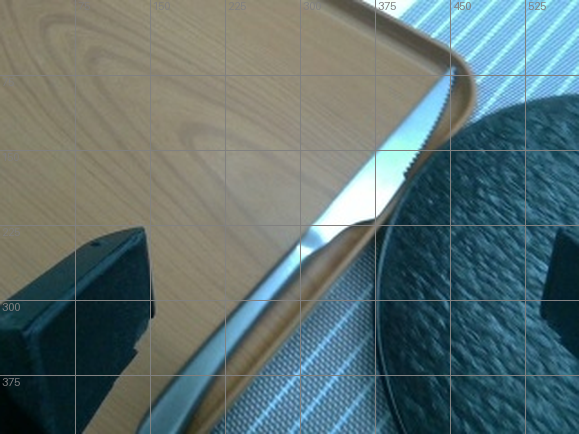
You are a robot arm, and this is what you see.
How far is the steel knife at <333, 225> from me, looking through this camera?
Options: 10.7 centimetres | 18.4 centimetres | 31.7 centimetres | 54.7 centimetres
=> 18.4 centimetres
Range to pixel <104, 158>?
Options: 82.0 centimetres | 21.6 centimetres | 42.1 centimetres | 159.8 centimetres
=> 21.6 centimetres
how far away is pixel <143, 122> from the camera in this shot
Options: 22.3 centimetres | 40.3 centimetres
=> 22.3 centimetres
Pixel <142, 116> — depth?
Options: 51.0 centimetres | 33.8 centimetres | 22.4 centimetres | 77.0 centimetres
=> 22.4 centimetres
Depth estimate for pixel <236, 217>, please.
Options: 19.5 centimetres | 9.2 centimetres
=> 19.5 centimetres
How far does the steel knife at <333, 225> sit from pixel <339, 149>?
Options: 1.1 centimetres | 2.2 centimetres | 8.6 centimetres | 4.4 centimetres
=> 4.4 centimetres
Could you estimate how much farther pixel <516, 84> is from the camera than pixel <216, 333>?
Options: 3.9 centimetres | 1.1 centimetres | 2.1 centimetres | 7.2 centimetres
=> 3.9 centimetres
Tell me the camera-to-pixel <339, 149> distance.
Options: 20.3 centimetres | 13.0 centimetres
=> 20.3 centimetres
